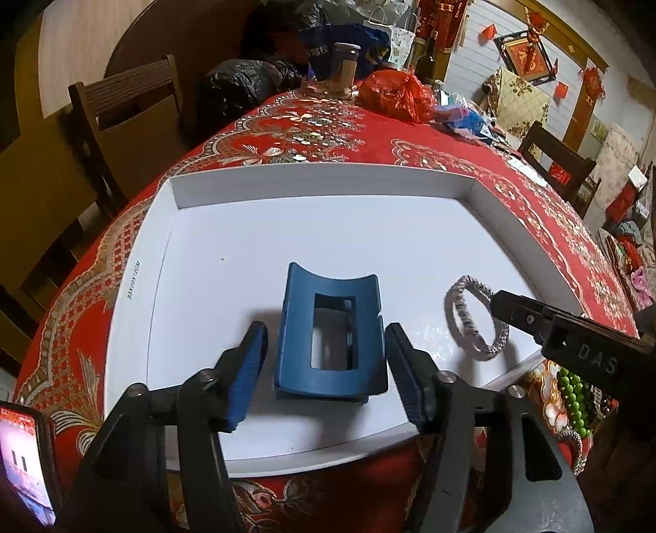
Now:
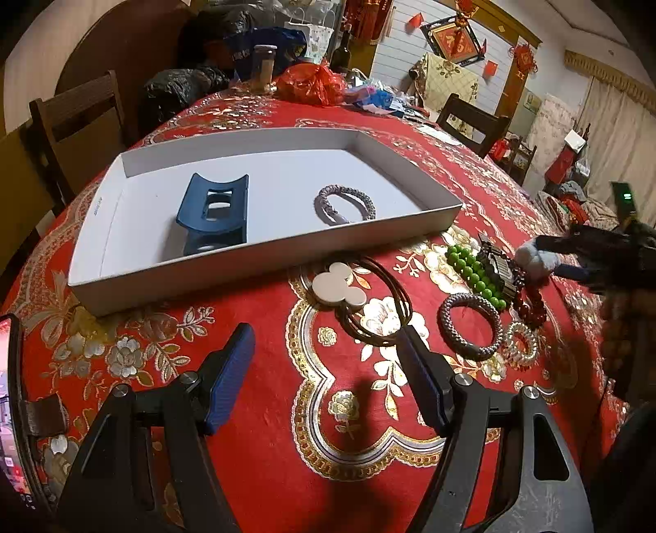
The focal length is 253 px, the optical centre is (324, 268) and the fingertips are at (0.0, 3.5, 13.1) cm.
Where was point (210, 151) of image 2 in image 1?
[300, 186]
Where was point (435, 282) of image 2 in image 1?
[545, 417]
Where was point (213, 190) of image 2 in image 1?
[324, 296]
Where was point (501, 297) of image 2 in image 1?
[589, 427]
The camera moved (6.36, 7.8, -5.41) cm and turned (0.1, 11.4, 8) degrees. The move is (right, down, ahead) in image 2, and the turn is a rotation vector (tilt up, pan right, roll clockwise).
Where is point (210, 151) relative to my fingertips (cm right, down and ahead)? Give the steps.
Match in image 1: (300, 186)
Lens distortion: too large to triangulate
Estimated depth ≈ 26.9 cm
Right of the camera ≈ -14.1 cm
Down from the camera ≈ -14.6 cm
Offset = (right, down, depth) − fingertips = (-14.1, -14.6, 26.9) − (0.0, 3.5, 13.1) = (-14.1, -18.1, 13.8) cm
Between the fingers? no
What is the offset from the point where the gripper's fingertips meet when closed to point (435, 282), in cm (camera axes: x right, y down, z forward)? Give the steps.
Match in image 1: (545, 417)
Lens distortion: too large to triangulate
Estimated depth ≈ 19.2 cm
Right of the camera ≈ 9.0 cm
Down from the camera ≈ 1.1 cm
Offset = (right, down, depth) − fingertips = (9.0, 1.1, 19.2) − (0.0, 3.5, 13.1) = (9.0, -2.4, 6.1) cm
Between the fingers? no
